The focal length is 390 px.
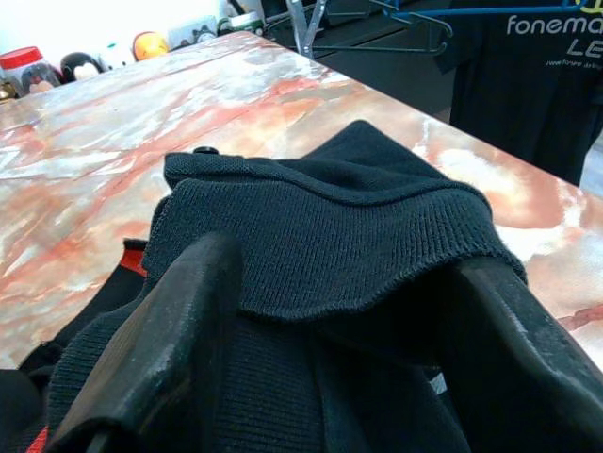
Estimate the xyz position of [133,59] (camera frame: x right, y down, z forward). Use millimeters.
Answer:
(-496, -475, 1092)

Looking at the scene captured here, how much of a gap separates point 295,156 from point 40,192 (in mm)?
241

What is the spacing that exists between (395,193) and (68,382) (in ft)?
0.341

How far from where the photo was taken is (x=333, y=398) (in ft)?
0.324

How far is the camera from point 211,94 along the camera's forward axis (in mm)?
462

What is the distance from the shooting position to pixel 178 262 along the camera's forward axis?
0.079m

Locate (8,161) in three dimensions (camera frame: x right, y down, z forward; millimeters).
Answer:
(-331, -70, 422)

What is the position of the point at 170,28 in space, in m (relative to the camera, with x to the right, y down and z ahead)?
(-0.410, -0.594, 1.148)

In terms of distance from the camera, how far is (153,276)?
11.1 centimetres

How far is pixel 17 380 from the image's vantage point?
0.478 feet

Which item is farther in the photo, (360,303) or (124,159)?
(124,159)

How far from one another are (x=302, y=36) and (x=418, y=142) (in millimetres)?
465

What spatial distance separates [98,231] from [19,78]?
916mm

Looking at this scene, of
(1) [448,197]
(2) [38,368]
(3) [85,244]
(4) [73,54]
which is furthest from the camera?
(4) [73,54]

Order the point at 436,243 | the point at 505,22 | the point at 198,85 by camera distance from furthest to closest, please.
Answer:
the point at 505,22 > the point at 198,85 > the point at 436,243

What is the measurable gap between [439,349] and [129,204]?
279 mm

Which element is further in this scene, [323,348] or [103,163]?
[103,163]

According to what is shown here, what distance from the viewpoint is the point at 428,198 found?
115 millimetres

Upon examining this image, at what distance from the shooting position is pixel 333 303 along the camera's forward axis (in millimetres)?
93

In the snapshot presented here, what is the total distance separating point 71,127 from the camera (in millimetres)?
468

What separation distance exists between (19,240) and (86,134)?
192mm

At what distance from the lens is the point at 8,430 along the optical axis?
0.123 m

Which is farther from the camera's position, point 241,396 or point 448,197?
point 448,197
